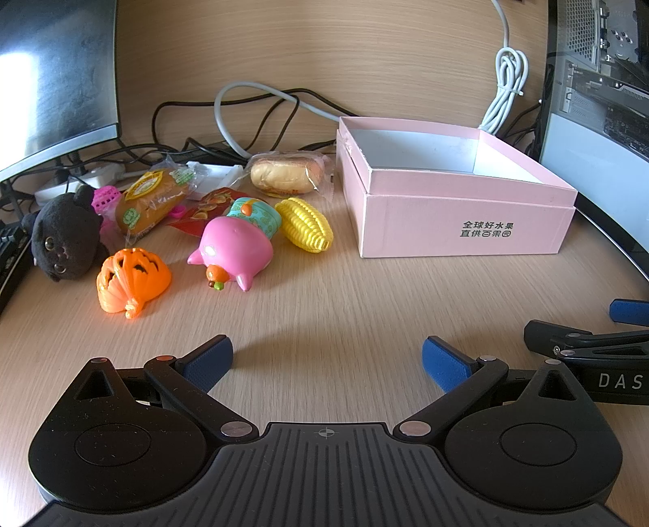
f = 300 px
From this vantage point, how far off is the spot at pixel 416,311 (cm)? A rough figure will do. Leave out the unit. Answer: 17
The spot at pixel 418,296 — depth (cm)? A rough figure will do. Leave out the unit. Answer: 18
distance camera the spot at pixel 130,227
Answer in cm. A rough figure will do. Leave out the unit. Answer: 22
Depth reading at the spot at pixel 380,132 (cm)? A rough figure will do. Leave out the unit. Answer: 33
